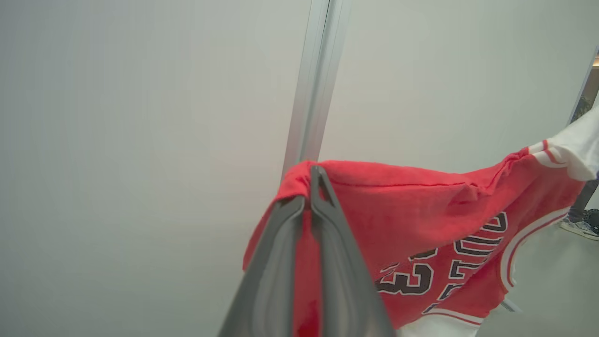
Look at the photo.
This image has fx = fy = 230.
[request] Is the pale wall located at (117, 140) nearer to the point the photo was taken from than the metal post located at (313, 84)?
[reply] Yes.
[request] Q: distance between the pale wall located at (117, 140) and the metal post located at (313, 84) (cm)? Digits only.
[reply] 31
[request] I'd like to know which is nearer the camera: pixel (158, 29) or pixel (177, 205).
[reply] pixel (158, 29)
